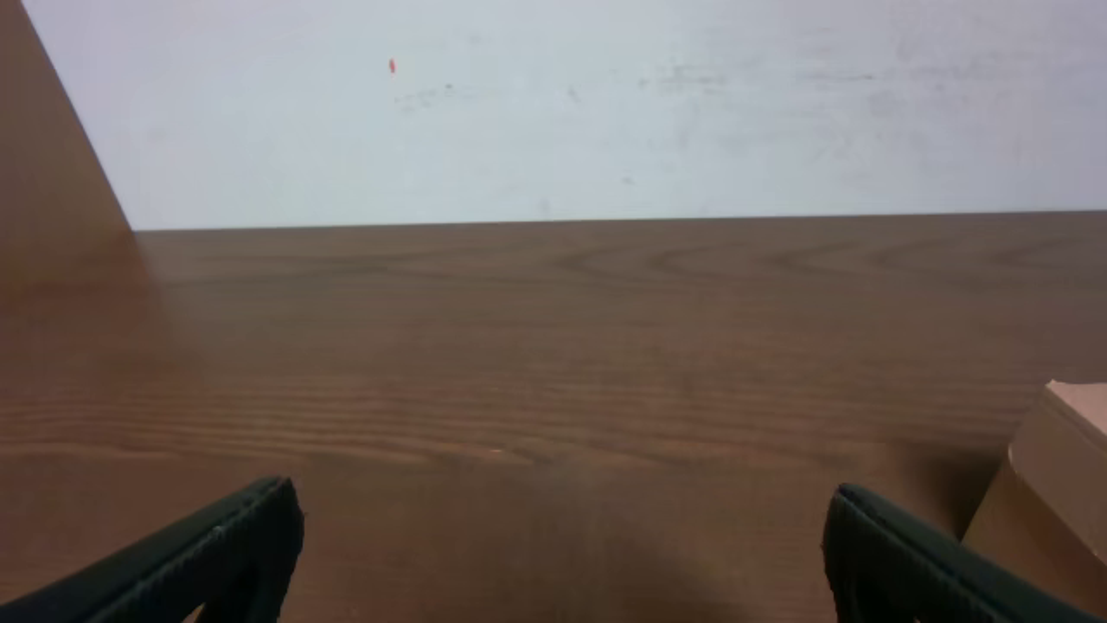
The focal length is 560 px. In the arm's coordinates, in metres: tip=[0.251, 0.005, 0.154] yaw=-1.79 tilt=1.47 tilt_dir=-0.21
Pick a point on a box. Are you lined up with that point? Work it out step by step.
Box: at (1040, 520)
Spot straight below the gripper: below the image
Error right in the image ~ 0.185 m
Error up in the image ~ 0.082 m
Image right, in the arm's axes = (cos(yaw), sin(yaw)) = (cos(-1.79), sin(-1.79)) = (-0.217, -0.976)
Image up, in the arm's axes = (-sin(yaw), cos(yaw)) = (0.976, -0.217)
Move = error right * image right + error up * image up = 0.185 * (-0.217, -0.976) + 0.082 * (0.976, -0.217) = (0.040, -0.198) m
Goal = tip + move = (0.251, 0.005) + (0.040, -0.198) = (0.291, -0.193) m
Length of the move = sqrt(0.040**2 + (-0.198)**2) = 0.202 m
Lined up (within 0.02 m)? 0.202 >= 0.02, so no
